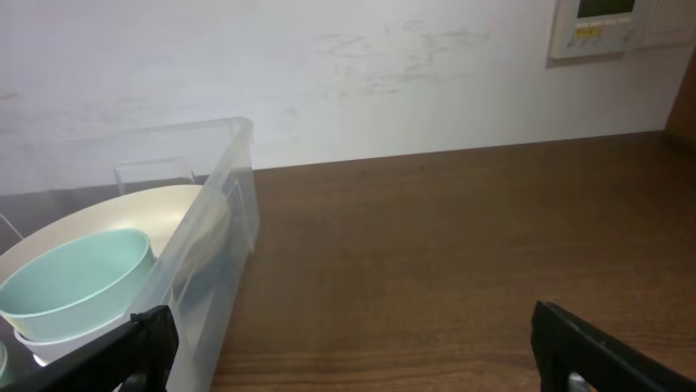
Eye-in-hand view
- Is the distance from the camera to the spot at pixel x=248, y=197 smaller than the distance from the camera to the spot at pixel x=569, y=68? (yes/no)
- yes
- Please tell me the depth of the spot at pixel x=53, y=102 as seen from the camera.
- 57.3 cm
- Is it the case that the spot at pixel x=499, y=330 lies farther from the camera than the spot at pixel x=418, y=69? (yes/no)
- no
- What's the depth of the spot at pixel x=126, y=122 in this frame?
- 59.1 cm
